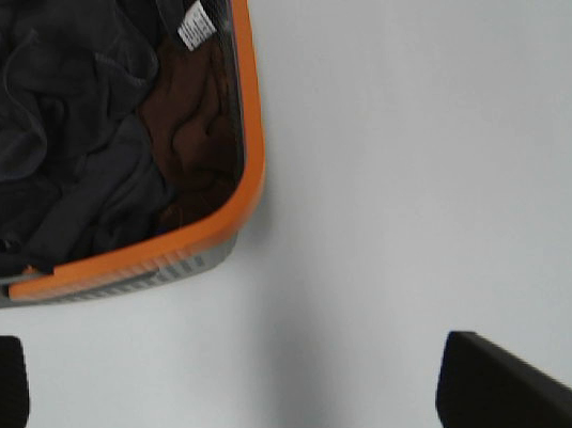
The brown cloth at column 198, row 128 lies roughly 274 mm from the fingertips.
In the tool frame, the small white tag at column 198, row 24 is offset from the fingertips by 22 mm to the left, 78 mm up and 333 mm forward.
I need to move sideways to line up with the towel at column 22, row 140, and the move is 158 mm to the left.
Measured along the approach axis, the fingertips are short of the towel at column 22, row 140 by 311 mm.
